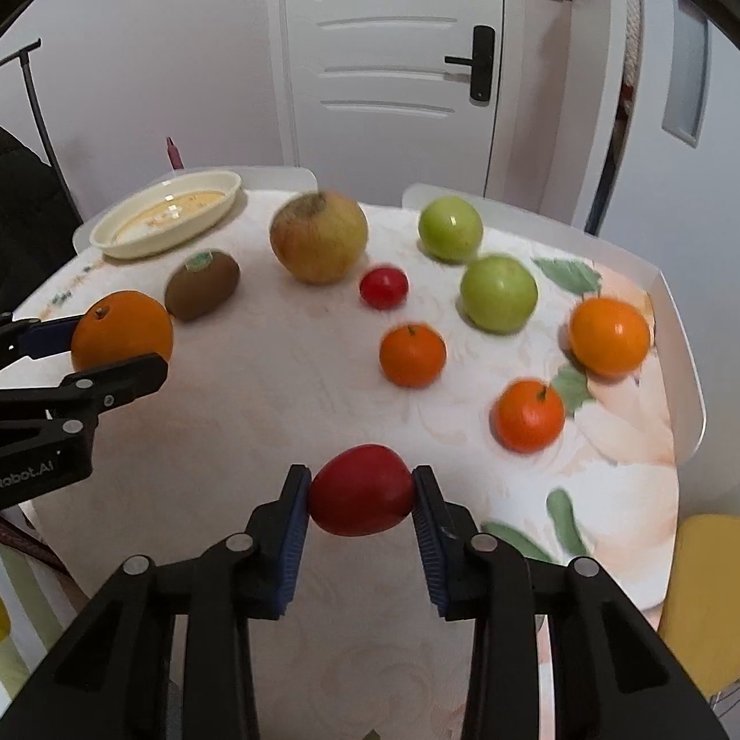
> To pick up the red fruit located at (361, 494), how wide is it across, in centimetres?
3.4 centimetres
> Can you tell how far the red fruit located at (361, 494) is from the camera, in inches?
4.1 inches
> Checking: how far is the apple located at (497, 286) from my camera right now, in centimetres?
19.1 centimetres
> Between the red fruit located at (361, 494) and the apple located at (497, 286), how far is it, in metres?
0.152 metres
